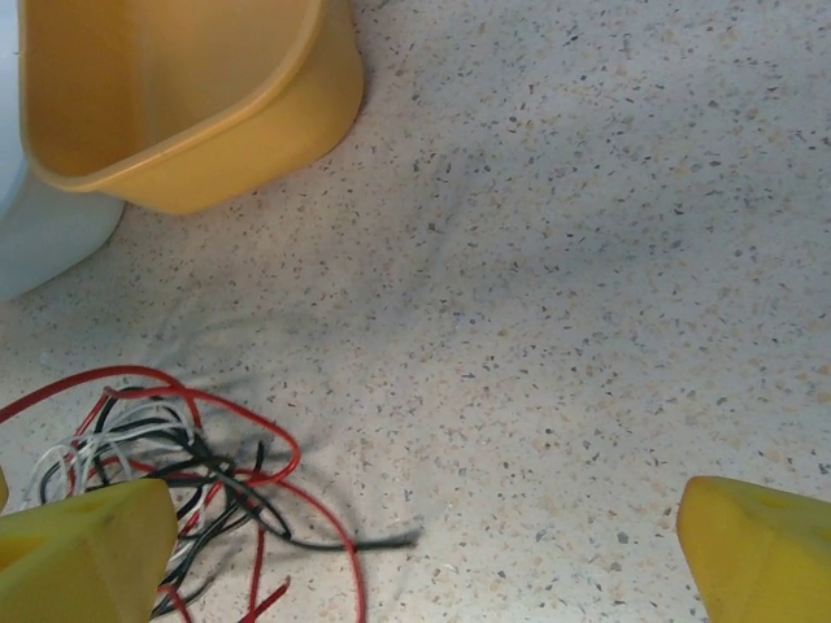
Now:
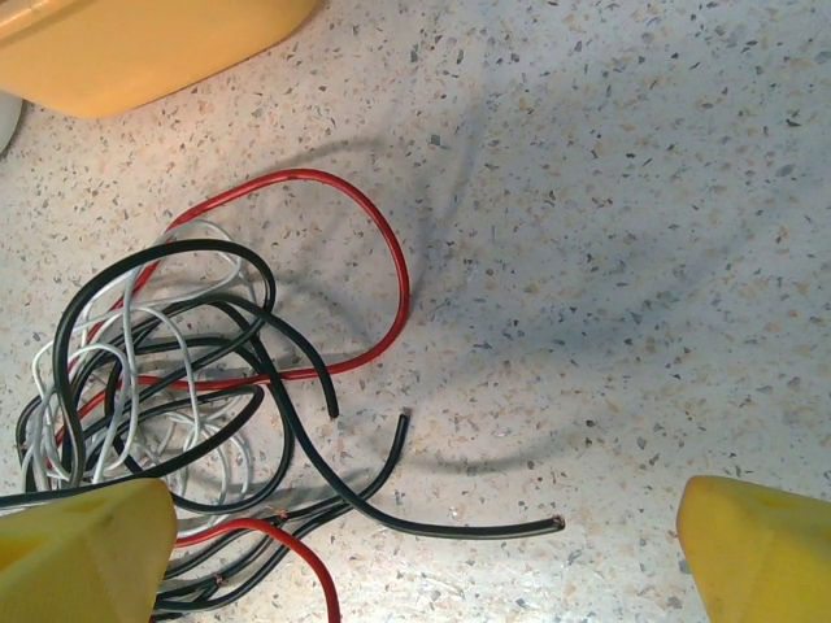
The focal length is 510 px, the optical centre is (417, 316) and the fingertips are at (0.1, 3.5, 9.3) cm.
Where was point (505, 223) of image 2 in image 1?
[484, 286]
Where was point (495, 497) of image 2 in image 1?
[480, 491]
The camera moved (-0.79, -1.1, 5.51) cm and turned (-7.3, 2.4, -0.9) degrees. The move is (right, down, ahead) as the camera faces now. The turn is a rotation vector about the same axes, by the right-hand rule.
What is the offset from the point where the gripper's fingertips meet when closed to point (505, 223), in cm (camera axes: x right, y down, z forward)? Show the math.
In image 1: (484, 286)
Lens distortion: small
Corrected for the turn = (484, 286) rotated by (7.3, -2.4, 0.9) degrees = (464, 221)
Disparity in x = 464 - 505 = -41 px
Pixels from centre = 464 - 417 = 47 px
Depth = (focal length * move right - pixels from centre * move ahead) / disparity = (510 * (-0.79) - 47 * 5.51) / (-41) = (-402.9 - 258.97) / (-41) = -661.87 / (-41) = 16.1 cm
Right of the camera = (x - centre x) * depth / focal length = (505 - 417) * 16.1 / 510 = 2.8 cm
Down from the camera = (y - centre y) * depth / focal length = (223 - 316) * 16.1 / 510 = -2.9 cm
Offset = (right, down, depth) - fingertips = (2.8, -2.9, 16.1) - (0.1, 3.5, 9.3) = (2.7, -6.4, 6.8) cm
Is that point where the fingertips would close? no
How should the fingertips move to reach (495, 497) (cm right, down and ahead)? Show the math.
In image 1: (480, 491)
Lens distortion: small
Corrected for the turn = (480, 491) rotated by (7.3, -2.4, 0.9) degrees = (454, 421)
Disparity in y = 421 - 497 = -76 px
Pixels from centre = 421 - 316 = 105 px
Depth = (focal length * move down - pixels from centre * move ahead) / disparity = (510 * (-1.1) - 105 * 5.51) / (-76) = (-561 - 578.55) / (-76) = -1139.55 / (-76) = 15.0 cm
Right of the camera = (x - centre x) * depth / focal length = (495 - 417) * 15.0 / 510 = 2.3 cm
Down from the camera = (y - centre y) * depth / focal length = (497 - 316) * 15.0 / 510 = 5.3 cm
Offset = (right, down, depth) - fingertips = (2.3, 5.3, 15.0) - (0.1, 3.5, 9.3) = (2.2, 1.8, 5.7) cm
Is that point where the fingertips would close? no
